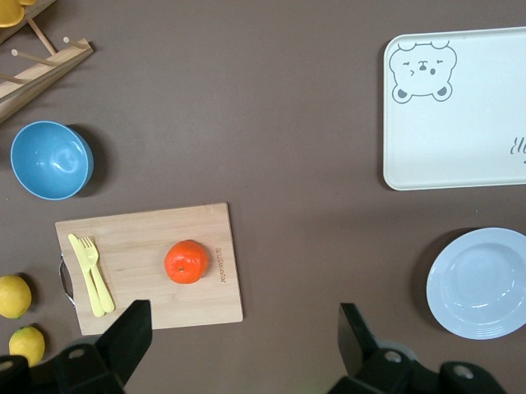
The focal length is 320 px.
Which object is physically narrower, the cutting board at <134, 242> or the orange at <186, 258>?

the orange

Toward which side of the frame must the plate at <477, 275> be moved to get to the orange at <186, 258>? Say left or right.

left

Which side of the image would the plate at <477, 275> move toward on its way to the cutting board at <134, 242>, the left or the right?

left

